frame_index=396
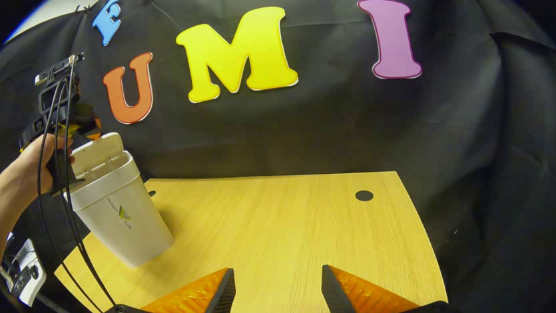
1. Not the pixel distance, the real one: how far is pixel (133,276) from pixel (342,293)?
54.9 centimetres
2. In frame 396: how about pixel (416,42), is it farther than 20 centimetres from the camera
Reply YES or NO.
YES
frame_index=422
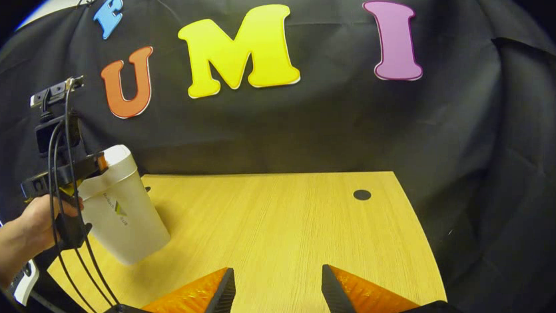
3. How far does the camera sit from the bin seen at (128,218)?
37.5 centimetres
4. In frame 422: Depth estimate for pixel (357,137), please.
60.1 centimetres
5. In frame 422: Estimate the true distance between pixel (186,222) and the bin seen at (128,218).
19.3 centimetres
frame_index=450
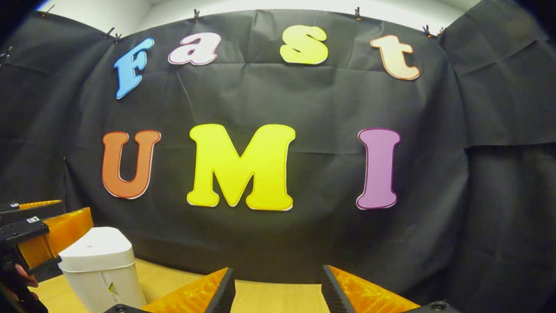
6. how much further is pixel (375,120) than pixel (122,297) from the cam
40.3 centimetres
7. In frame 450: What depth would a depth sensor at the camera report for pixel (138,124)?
68.5 centimetres
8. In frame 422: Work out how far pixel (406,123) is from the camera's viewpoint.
53.7 centimetres
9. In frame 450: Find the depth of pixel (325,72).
73.5 centimetres
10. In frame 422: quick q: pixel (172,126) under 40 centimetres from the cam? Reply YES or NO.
NO
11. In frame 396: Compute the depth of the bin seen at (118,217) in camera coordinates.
36.1 centimetres
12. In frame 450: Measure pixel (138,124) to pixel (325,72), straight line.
74.4 centimetres
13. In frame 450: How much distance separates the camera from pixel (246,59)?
76.1 centimetres
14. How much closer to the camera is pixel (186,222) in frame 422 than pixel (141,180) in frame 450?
10.8 centimetres
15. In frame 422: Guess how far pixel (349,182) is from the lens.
64.4 centimetres
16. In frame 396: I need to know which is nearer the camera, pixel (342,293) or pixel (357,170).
pixel (342,293)
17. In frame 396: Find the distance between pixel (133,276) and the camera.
36.1 centimetres
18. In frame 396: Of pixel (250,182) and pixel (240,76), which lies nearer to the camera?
pixel (240,76)
